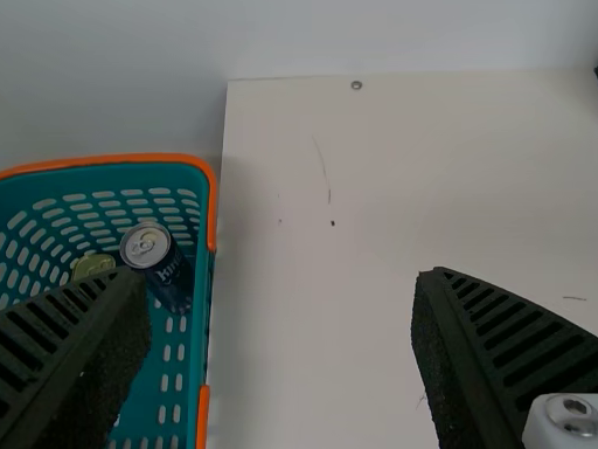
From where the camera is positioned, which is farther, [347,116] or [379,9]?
[347,116]

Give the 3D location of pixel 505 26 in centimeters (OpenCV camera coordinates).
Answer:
(24.6, -23.6, 53.9)

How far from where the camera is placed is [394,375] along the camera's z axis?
419 mm

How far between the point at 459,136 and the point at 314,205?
0.20 m

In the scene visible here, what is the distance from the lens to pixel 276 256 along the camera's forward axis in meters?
0.49

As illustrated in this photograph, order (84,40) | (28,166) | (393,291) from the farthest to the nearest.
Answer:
1. (84,40)
2. (28,166)
3. (393,291)

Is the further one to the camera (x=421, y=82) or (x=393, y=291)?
(x=421, y=82)

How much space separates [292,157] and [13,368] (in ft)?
1.57

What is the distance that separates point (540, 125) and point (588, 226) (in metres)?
0.14

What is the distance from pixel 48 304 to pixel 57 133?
685mm

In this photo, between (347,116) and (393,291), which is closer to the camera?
(393,291)

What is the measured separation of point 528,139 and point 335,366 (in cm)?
35.3

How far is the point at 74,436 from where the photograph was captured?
79 millimetres

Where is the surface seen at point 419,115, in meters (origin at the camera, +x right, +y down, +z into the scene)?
(0.150, -0.135, 0.563)

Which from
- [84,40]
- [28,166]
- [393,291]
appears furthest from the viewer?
[84,40]

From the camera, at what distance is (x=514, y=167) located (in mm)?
519

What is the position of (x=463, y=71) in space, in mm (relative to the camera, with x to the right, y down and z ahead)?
(214, -199, 591)

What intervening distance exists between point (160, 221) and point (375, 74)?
0.34m

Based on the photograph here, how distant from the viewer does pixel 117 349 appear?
0.10m

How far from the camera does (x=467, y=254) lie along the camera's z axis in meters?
0.47

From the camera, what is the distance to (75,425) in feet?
0.26

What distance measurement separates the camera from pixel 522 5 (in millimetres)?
516

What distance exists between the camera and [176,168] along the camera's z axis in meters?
0.50
